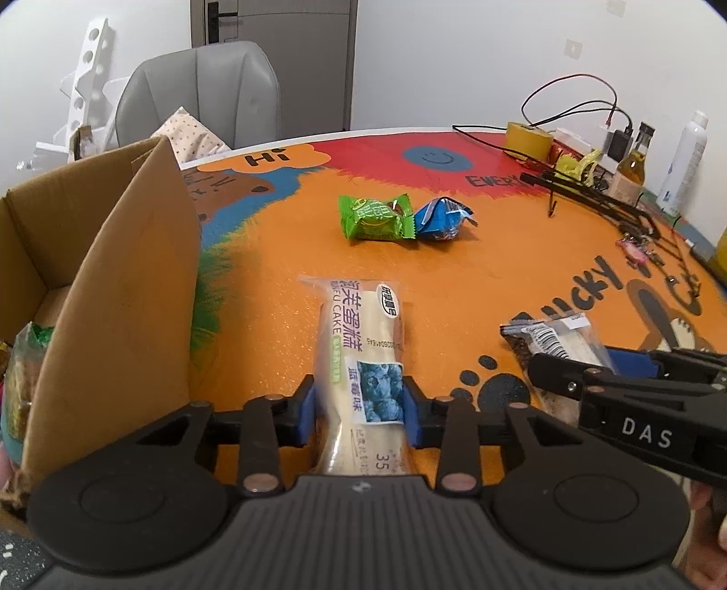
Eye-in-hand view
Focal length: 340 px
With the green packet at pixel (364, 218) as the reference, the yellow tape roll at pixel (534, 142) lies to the right in the picture.
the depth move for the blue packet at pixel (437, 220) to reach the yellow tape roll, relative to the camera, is farther
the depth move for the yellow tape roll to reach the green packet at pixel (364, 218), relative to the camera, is closer
